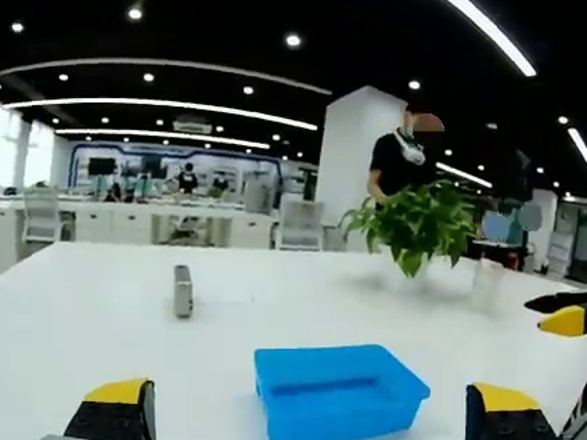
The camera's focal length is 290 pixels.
Operator: Could you estimate how far the blue container at [338, 393] is from the camera?
Robot: 30 centimeters.
Operator: Could you estimate how far pixel [497, 56] is from the camera?
Robot: 208 centimeters.
Operator: Could you estimate how far pixel [326, 406] is from the camera?
Robot: 28 centimeters.
Operator: Could you estimate how far pixel [308, 244] is from the camera?
Robot: 310 centimeters.
Operator: Could you estimate how far pixel [553, 219] is from the camera?
Robot: 384 centimeters.
